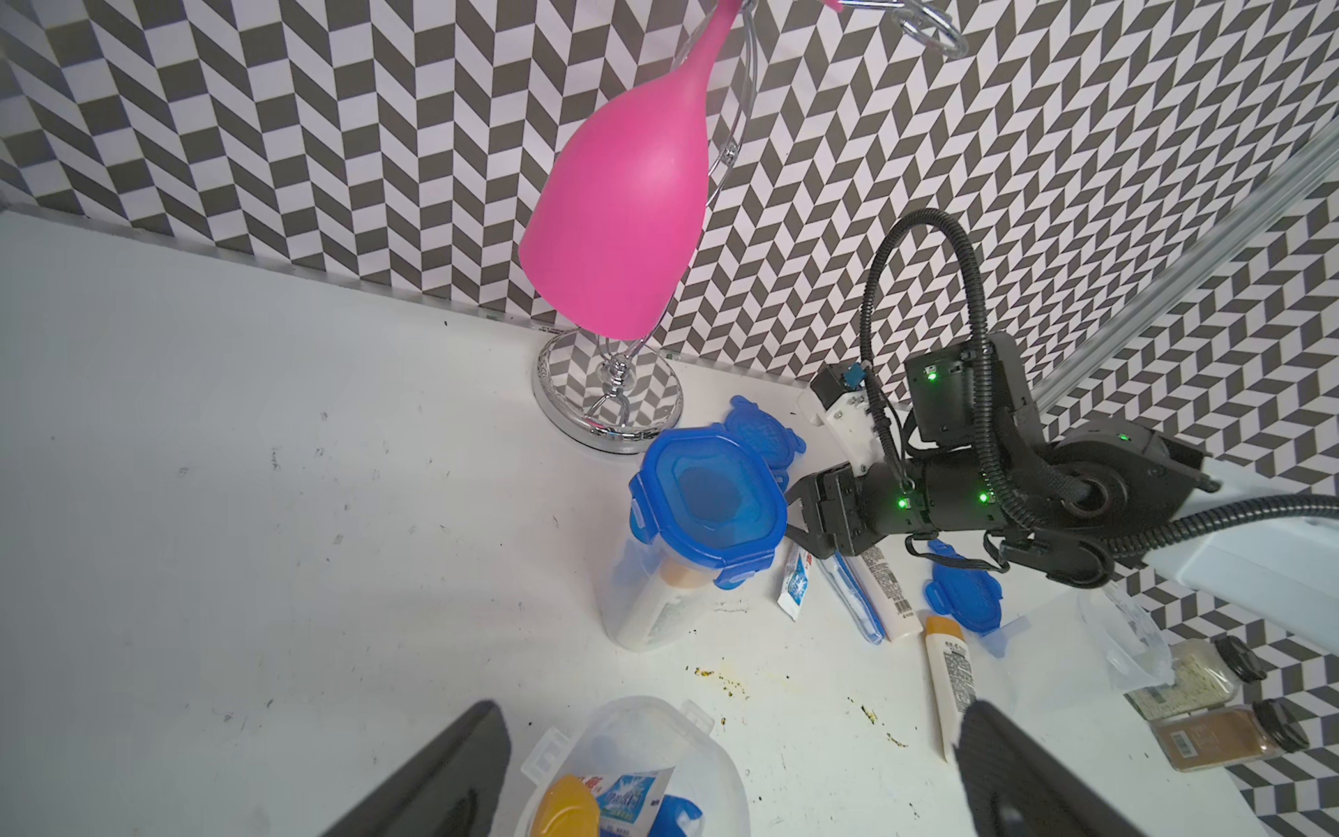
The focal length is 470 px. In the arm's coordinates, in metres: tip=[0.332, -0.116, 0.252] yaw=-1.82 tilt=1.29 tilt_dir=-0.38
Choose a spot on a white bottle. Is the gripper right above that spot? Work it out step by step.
White bottle: at (946, 649)
Going straight down, the gripper lands at: (584, 822)
Offset right in the image: about 0.320 m
Offset up in the image: about 0.153 m
Image right, in the arm's axes = (cos(yaw), sin(yaw)) = (cos(-1.82), sin(-1.82)) = (-0.247, -0.969)
Image up, in the arm's axes = (-sin(yaw), cos(yaw)) = (0.969, -0.247)
Move = offset right * image right + offset up * image up = 0.320 * (-0.247, -0.969) + 0.153 * (0.969, -0.247) = (0.069, -0.348) m
Target = tip + move = (0.332, -0.116) + (0.069, -0.348) = (0.401, -0.464) m
Distance to move = sqrt(0.069^2 + (-0.348)^2) = 0.355 m
Lined up (within 0.02 m)? 0.355 >= 0.02, so no
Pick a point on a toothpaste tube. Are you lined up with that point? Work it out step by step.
Toothpaste tube: at (630, 794)
Going straight down, the gripper lands at: (584, 822)
Offset right in the image: about 0.022 m
Offset up in the image: about 0.014 m
Image right, in the arm's axes = (cos(yaw), sin(yaw)) = (cos(-1.82), sin(-1.82)) = (-0.247, -0.969)
Image up, in the arm's axes = (-sin(yaw), cos(yaw)) = (0.969, -0.247)
Move = offset right * image right + offset up * image up = 0.022 * (-0.247, -0.969) + 0.014 * (0.969, -0.247) = (0.008, -0.025) m
Target = tip + move = (0.332, -0.116) + (0.008, -0.025) = (0.340, -0.141) m
Distance to move = sqrt(0.008^2 + (-0.025)^2) = 0.026 m
Lined up (within 0.02 m)? 0.026 >= 0.02, so no
